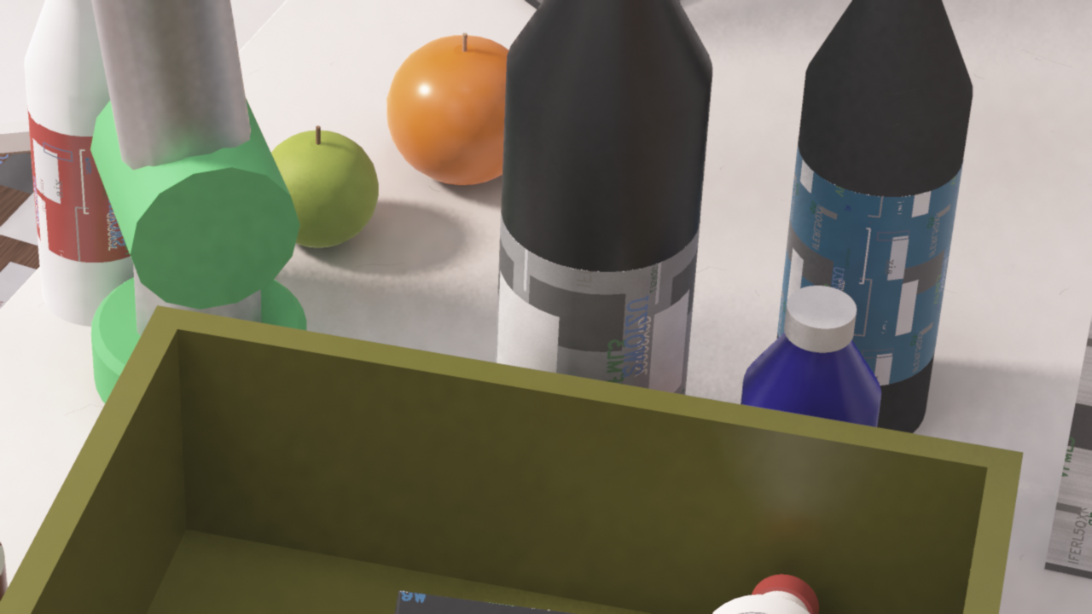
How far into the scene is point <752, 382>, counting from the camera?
4.4 feet.
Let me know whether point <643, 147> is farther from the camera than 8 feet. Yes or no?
No.
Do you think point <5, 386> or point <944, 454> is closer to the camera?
Point <944, 454>.
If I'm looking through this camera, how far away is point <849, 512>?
4.3 feet.
